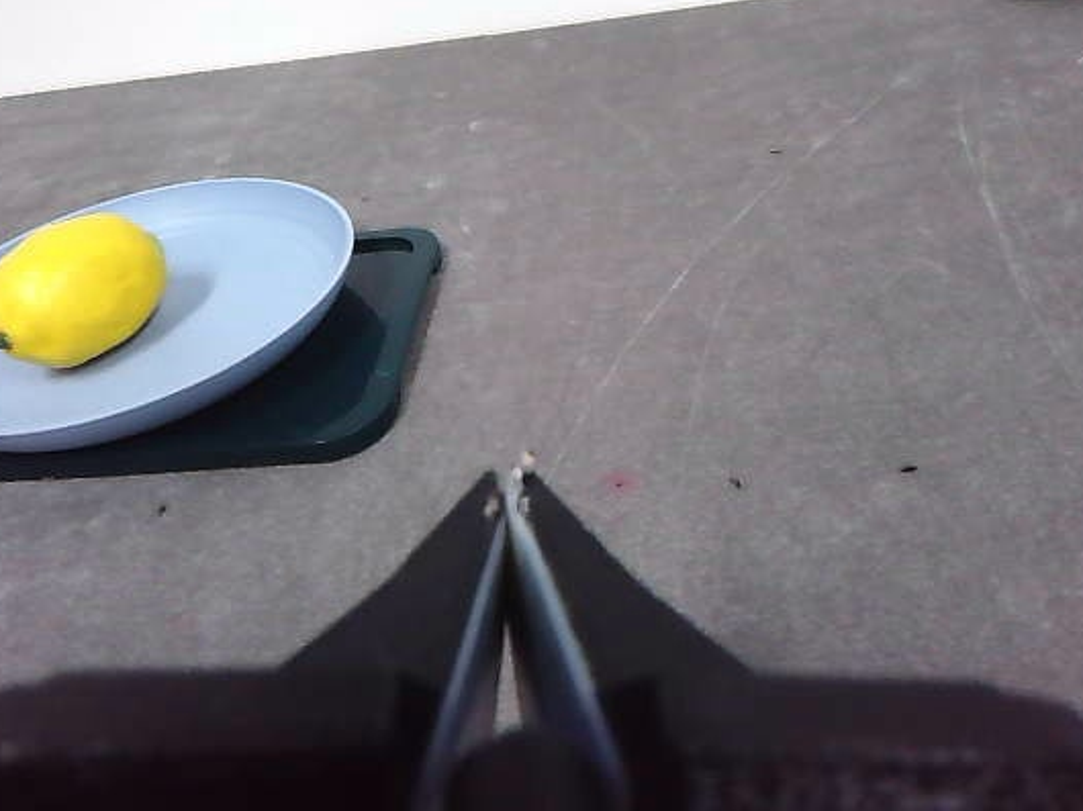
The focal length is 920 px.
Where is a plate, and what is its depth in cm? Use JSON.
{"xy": [258, 248], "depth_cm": 44.5}
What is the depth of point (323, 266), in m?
0.41
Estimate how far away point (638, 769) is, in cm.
6.2
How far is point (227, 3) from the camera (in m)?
0.74
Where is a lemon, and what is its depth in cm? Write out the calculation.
Pixel: (80, 280)
Edges: (56, 222), (94, 356)
Apparent span = sqrt((94 - 56)^2 + (356 - 222)^2) = 139 px
Actual span: about 5.8 cm
Depth = focal length * actual span / apparent span = 920 * 5.8 / 139 = 38.4 cm
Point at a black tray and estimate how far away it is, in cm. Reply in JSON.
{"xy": [332, 397], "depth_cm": 34.9}
